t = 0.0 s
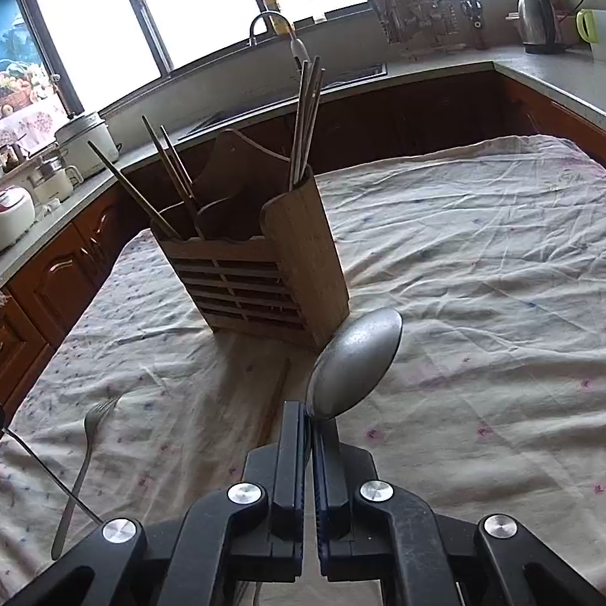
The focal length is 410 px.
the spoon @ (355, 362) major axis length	0.04m
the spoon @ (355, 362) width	0.02m
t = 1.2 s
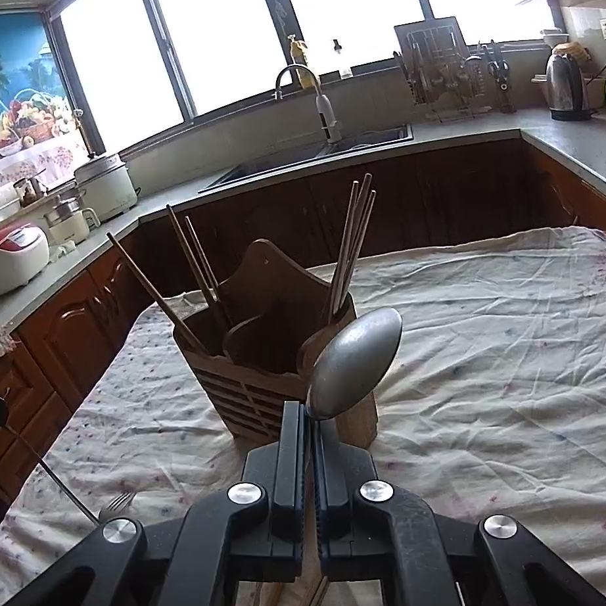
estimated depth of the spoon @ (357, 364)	0.11m
